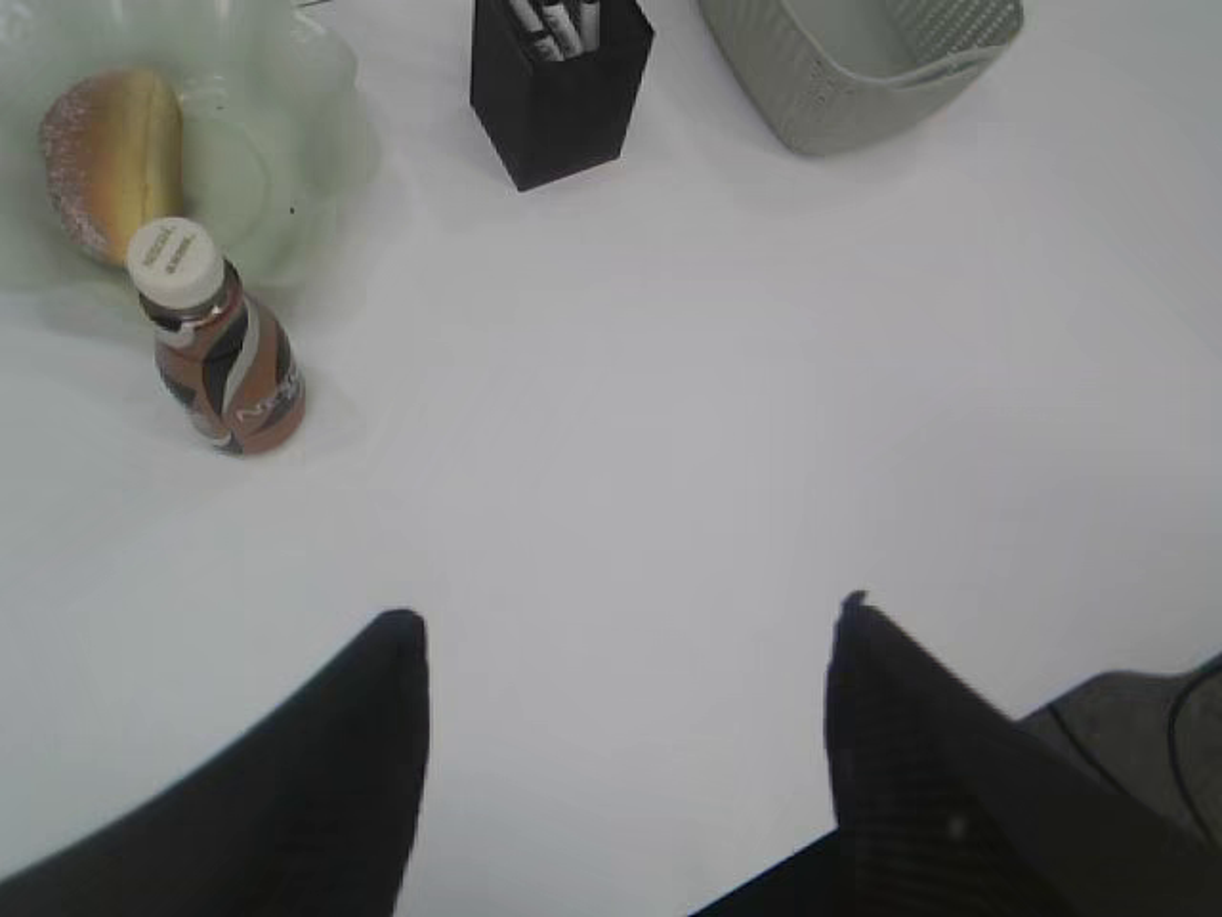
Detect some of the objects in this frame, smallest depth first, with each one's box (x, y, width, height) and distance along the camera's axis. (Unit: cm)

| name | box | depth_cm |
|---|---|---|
| brown plastic bottle | [126, 218, 178, 237] | 39.1 |
| bread bun | [40, 69, 143, 197] | 46.9 |
| white marker | [527, 29, 36, 34] | 52.1 |
| black pen holder | [470, 0, 185, 191] | 52.2 |
| gray plastic basket | [701, 0, 322, 155] | 54.4 |
| pale green bowl | [0, 0, 376, 290] | 55.4 |

